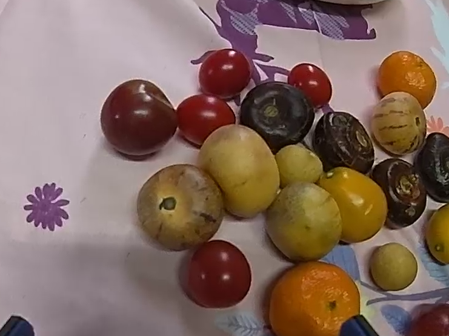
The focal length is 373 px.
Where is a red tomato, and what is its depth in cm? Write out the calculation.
Position in the image: (217, 274)
Endpoints: (191, 252), (241, 301)
Apparent size = sqrt((241 - 191)^2 + (301 - 252)^2) = 70 px
True size ≈ 3.3 cm
Depth = focal length * true size / apparent size = 373 * 3.3 / 70 = 17.6 cm
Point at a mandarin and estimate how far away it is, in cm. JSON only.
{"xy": [313, 306], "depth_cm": 15.5}
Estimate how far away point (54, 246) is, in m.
0.182
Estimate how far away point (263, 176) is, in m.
0.171
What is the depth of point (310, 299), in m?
0.156
